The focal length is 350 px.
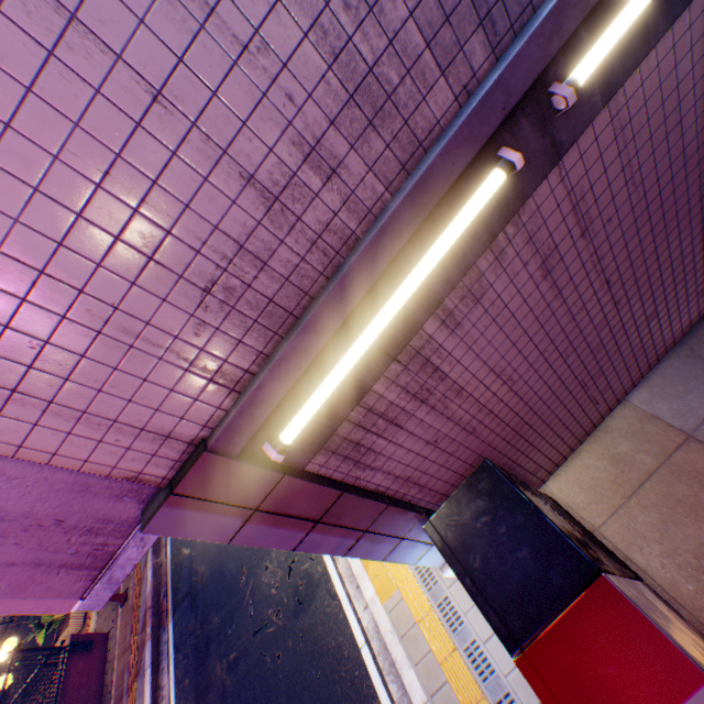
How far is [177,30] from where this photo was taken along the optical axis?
1.25 m

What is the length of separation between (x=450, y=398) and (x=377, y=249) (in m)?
1.57

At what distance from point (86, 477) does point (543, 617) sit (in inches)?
122

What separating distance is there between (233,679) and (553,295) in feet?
29.2

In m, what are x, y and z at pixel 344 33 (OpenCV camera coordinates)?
(-0.03, -1.32, 1.46)

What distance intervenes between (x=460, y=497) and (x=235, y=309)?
266 cm

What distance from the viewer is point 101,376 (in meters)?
1.68

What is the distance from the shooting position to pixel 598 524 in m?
4.13

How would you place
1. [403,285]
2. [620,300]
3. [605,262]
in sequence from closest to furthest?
[403,285] < [605,262] < [620,300]

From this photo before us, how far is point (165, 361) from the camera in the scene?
69.8 inches

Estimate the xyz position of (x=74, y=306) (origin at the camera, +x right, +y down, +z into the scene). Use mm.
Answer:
(-1181, -194, 1497)

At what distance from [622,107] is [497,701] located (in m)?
5.85

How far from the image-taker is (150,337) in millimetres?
1688

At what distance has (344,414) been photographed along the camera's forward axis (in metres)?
2.47

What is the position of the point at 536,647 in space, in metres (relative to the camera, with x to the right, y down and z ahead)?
(1.28, 2.06, 2.45)

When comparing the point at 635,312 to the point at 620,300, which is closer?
the point at 620,300

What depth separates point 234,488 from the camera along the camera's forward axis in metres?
2.22

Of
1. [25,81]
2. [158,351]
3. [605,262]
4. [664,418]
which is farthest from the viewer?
[664,418]

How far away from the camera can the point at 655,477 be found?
3.99 m

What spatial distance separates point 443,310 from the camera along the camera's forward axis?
8.00ft

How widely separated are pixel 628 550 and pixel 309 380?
4.21 m

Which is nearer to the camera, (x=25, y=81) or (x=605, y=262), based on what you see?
(x=25, y=81)
